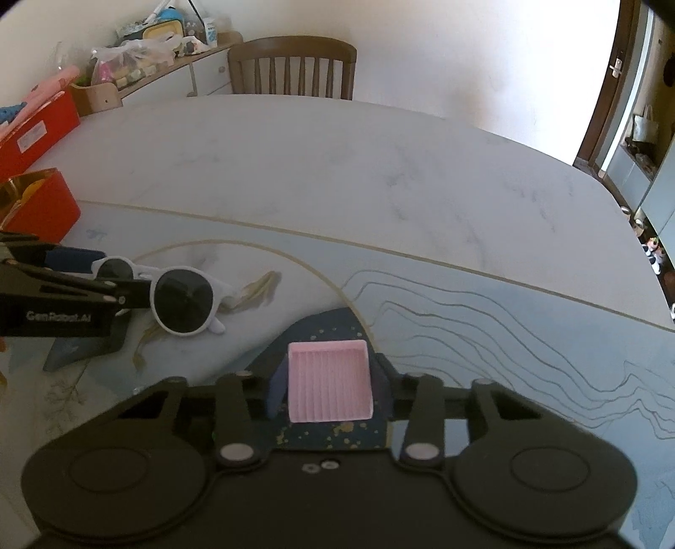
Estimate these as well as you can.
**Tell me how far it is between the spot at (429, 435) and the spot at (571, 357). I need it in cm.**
17.7 centimeters

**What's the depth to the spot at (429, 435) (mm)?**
63 millimeters

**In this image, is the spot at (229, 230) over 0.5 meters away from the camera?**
No

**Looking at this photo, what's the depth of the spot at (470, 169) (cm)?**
29.6 centimeters

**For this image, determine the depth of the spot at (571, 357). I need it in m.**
0.167 meters

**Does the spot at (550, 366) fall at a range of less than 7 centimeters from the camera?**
No

